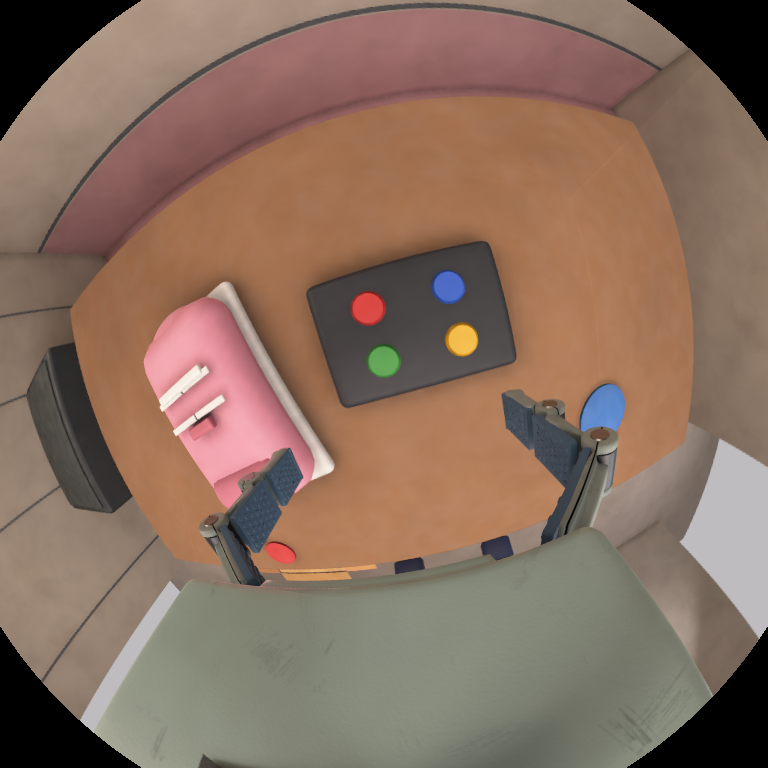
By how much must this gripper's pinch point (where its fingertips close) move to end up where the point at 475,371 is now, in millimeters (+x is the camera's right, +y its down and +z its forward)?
(96, -49, 134)

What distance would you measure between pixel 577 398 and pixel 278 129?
150.7cm

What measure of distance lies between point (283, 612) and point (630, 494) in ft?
7.576

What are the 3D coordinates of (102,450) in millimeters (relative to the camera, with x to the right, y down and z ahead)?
(-929, 219, 539)

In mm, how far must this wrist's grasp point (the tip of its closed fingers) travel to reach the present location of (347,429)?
192

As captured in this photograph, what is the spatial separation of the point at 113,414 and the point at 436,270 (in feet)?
2.160

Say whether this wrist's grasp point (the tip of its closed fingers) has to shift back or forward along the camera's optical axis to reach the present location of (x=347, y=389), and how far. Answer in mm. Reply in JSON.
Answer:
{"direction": "forward", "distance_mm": 144}

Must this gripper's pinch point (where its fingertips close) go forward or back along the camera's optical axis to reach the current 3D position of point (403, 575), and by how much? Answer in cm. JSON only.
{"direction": "back", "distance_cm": 12.1}

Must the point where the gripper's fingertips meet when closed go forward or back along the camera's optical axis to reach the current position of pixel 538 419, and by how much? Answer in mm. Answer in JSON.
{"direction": "back", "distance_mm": 55}

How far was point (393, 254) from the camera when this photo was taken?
0.293m

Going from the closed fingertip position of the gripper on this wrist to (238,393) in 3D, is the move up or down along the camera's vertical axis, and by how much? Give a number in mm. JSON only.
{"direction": "up", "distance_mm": 25}

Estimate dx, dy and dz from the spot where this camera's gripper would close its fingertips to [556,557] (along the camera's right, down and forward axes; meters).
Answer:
(0.020, -0.007, -0.135)

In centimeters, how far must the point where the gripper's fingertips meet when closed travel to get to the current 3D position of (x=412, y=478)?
22.1

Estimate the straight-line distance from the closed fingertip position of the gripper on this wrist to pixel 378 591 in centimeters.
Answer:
12.9

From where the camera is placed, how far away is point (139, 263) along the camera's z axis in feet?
0.973

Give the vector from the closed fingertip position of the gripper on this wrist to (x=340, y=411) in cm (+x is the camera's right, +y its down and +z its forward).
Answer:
(-6.3, 0.0, 17.6)

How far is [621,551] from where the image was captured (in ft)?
4.459

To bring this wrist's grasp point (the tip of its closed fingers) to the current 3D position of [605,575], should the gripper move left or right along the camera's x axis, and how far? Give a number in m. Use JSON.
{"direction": "right", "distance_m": 0.025}

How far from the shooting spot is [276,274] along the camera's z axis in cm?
30.2

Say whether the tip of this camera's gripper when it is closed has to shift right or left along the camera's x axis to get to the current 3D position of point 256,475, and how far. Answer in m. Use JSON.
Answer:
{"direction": "left", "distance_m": 0.080}
